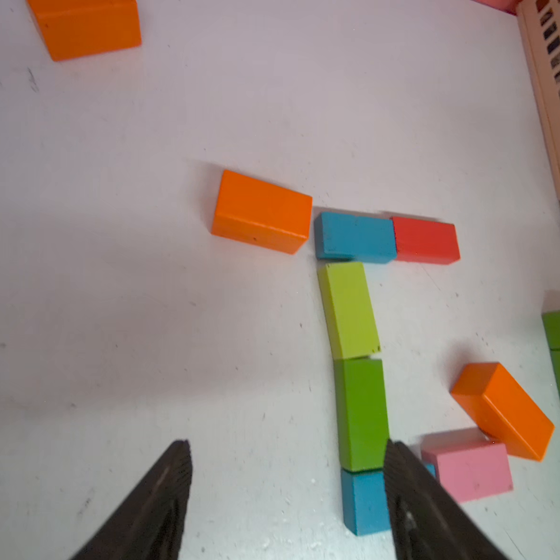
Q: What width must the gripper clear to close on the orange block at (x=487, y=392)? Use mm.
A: 38 mm
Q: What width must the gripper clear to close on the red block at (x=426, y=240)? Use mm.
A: 32 mm
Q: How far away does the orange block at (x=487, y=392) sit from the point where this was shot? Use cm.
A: 21.4 cm
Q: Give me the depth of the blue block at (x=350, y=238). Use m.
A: 0.228 m
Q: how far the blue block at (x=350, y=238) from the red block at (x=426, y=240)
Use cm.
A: 6.6 cm
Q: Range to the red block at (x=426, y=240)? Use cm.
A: 24.8 cm
